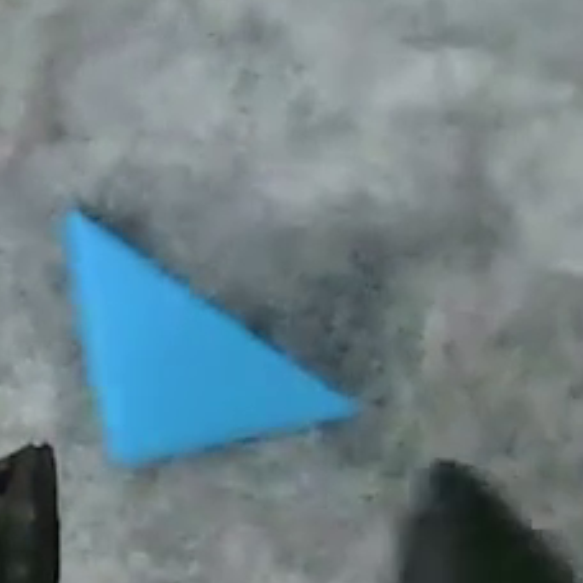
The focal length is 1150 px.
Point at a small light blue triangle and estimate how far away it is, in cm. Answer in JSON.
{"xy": [175, 361], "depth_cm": 15.3}
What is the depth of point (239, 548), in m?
0.17
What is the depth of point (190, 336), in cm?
15.3
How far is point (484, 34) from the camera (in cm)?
15.8
